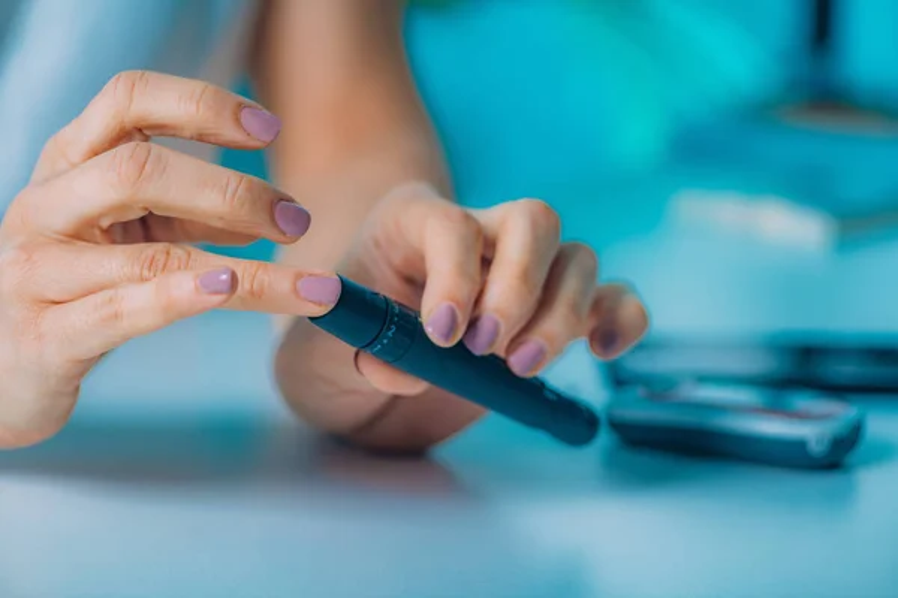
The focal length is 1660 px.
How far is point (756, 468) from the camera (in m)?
0.607
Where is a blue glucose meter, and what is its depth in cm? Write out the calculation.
Location: (738, 422)
Opposite edges: (606, 413), (861, 431)
Size in pixels = √((861 − 606)² + (431 − 413)²) = 256 px
Real size ≈ 9.5 cm
Distance = focal length × real size ÷ size in pixels = 1660 × 9.5 ÷ 256 = 61.6 cm
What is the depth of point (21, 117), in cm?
67.1
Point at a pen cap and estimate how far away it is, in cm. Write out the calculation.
Location: (355, 316)
Opposite edges: (325, 331), (385, 298)
Size in pixels = √((385 − 325)² + (331 − 298)²) = 68 px
Real size ≈ 2.1 cm
Distance = focal length × real size ÷ size in pixels = 1660 × 2.1 ÷ 68 = 51.3 cm
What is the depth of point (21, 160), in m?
0.671
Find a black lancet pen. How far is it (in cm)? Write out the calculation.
Location: (454, 364)
Opposite edges: (334, 307), (594, 435)
Size in pixels = √((594 − 334)² + (435 − 307)²) = 290 px
Real size ≈ 9.6 cm
Distance = focal length × real size ÷ size in pixels = 1660 × 9.6 ÷ 290 = 55.0 cm
